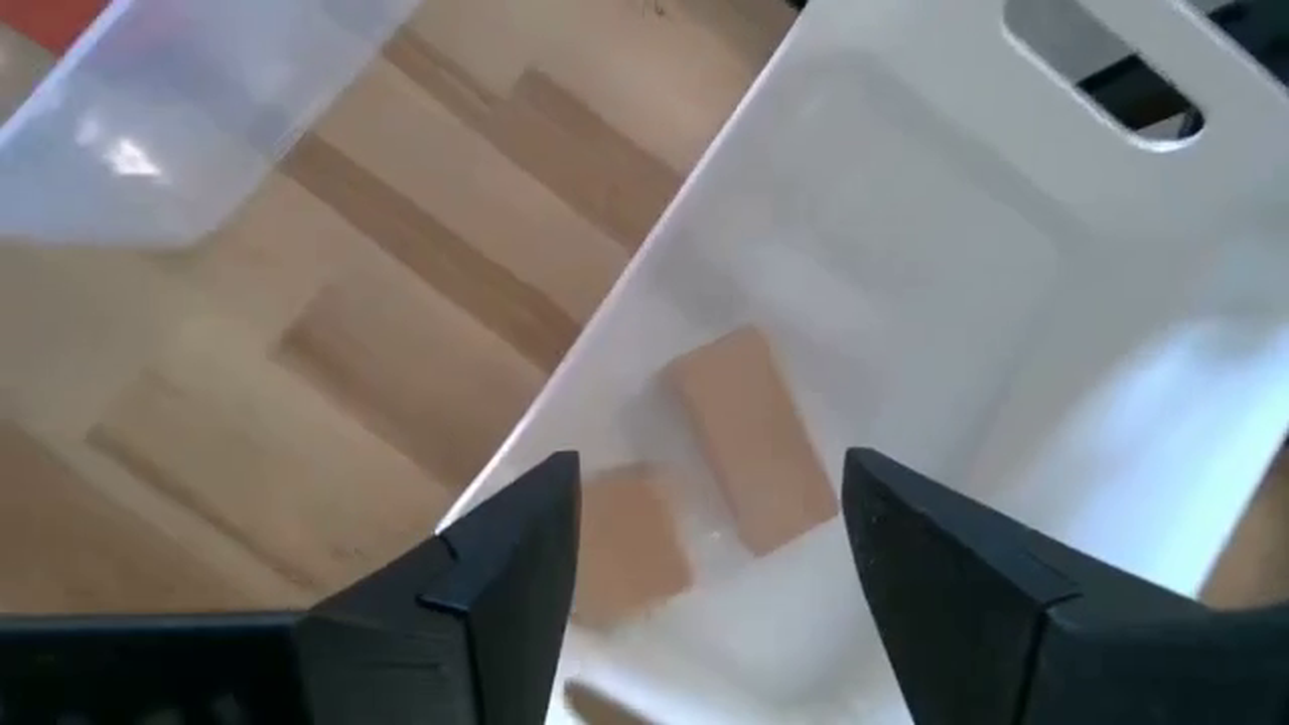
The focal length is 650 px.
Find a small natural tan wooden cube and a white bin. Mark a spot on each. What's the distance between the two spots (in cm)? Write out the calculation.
Small natural tan wooden cube: pixel (728, 379), depth ~ 19.1 cm
White bin: pixel (1004, 270), depth ~ 21.6 cm
Difference in the image plane ~ 10.1 cm
Depth difference = 21.6 - 19.1 = 2.5 cm
Distance = sqrt(difference in the image plane**2 + depth difference**2) = sqrt(10.1**2 + 2.5**2) = 10.4 cm
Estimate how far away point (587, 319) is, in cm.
20.0
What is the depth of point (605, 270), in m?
0.202
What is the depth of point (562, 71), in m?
0.200
